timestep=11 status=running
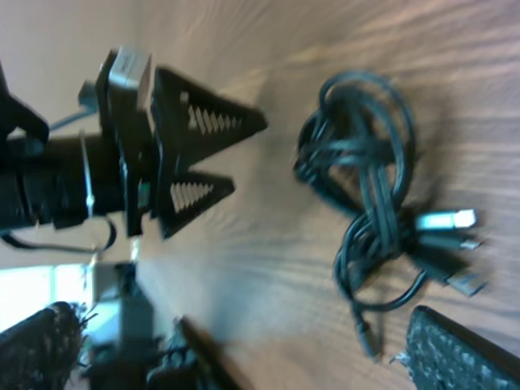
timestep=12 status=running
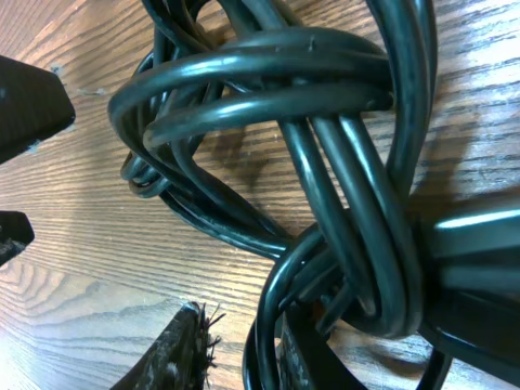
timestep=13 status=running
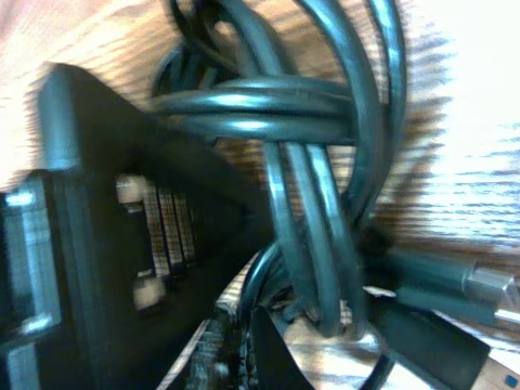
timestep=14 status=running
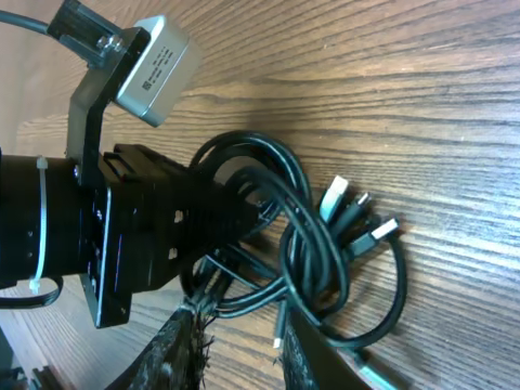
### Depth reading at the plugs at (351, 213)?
About 0.183 m.

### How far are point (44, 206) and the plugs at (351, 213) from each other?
About 0.141 m.

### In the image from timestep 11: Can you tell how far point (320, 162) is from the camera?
About 0.214 m.

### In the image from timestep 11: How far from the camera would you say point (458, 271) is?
About 0.188 m.

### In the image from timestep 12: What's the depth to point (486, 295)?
About 0.084 m.

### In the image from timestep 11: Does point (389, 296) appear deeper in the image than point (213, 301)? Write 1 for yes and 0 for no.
0

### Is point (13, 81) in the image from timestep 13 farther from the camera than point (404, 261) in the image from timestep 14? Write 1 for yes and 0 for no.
1

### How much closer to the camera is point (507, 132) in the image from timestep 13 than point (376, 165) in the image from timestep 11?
0.096 m.

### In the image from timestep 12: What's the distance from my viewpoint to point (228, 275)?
About 0.145 m.

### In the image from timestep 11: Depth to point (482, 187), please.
About 0.185 m.

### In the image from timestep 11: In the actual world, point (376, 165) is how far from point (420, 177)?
About 0.043 m.

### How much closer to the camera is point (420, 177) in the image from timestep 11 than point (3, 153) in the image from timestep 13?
0.111 m.

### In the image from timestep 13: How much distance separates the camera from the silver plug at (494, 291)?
About 0.083 m.

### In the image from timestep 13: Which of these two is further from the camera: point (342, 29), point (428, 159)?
Point (428, 159).

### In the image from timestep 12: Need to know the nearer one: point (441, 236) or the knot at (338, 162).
The knot at (338, 162).

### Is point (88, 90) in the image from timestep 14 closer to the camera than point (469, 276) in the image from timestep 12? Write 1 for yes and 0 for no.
0

